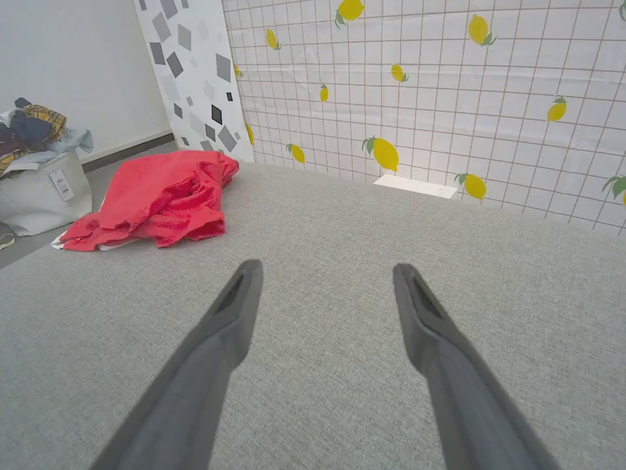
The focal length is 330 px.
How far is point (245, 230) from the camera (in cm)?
34.4
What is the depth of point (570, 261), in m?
0.263
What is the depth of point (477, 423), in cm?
6.0
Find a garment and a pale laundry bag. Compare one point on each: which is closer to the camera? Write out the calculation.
Garment: at (164, 193), depth ≈ 35.3 cm
Pale laundry bag: at (36, 200), depth ≈ 112.1 cm
Comparison: 35.3 < 112.1
Answer: garment
